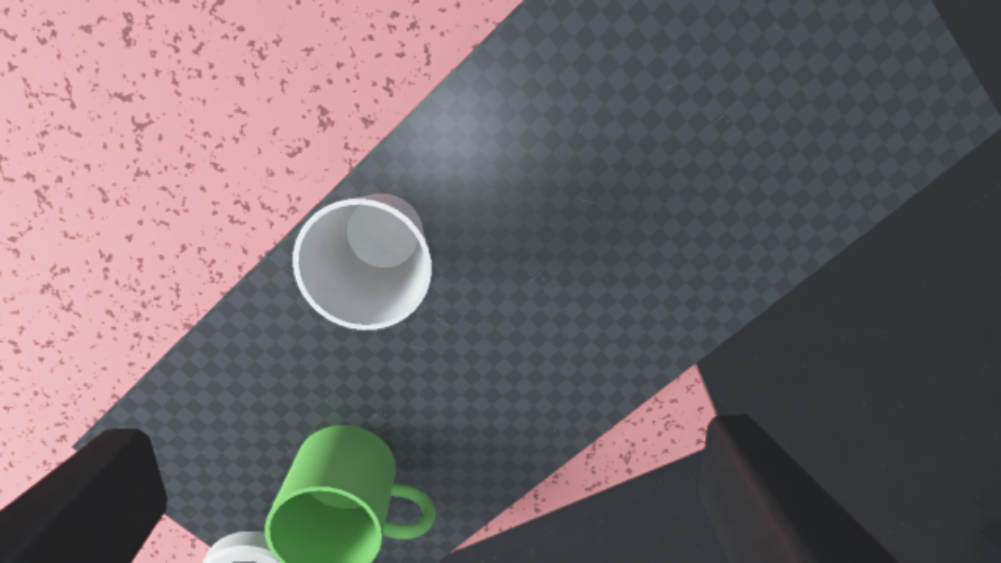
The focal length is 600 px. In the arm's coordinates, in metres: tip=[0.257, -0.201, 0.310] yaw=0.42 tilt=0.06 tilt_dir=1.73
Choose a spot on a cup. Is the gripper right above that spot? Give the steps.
Cup: at (363, 261)
Going straight down, the gripper lands at: (469, 159)
Error right in the image ~ -0.080 m
Error up in the image ~ -0.072 m
Image right, in the arm's axes = (cos(yaw), sin(yaw)) = (cos(0.42), sin(0.42)) = (0.913, 0.408)
Image up, in the arm's axes = (-sin(yaw), cos(yaw)) = (-0.408, 0.913)
Move = error right * image right + error up * image up = -0.080 * (0.913, 0.408) + (-0.072) * (-0.408, 0.913) = (-0.044, -0.098) m
Target = tip + move = (0.257, -0.201) + (-0.044, -0.098) = (0.213, -0.299) m
Length of the move = sqrt((-0.044)**2 + (-0.098)**2) = 0.107 m
Lined up (within 0.02 m)? 0.107 >= 0.02, so no
